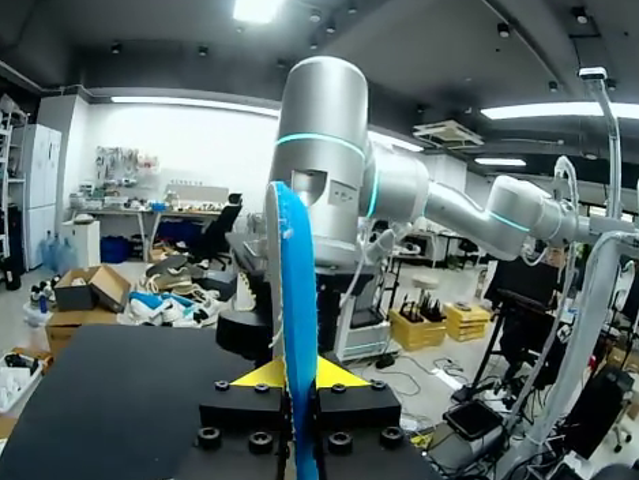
| the spot at pixel column 512, row 184 range from camera | 0.5 meters |
| depth reading for the spot at pixel column 447, row 63 | 3.3 meters |
| measured depth of the spot at pixel column 279, row 37 | 3.2 meters |
| viewer distance to the spot at pixel column 145, row 59 | 3.2 meters |
| which nearer the spot at pixel column 383, row 15 vs the spot at pixel column 418, row 412 | the spot at pixel column 418, row 412 |
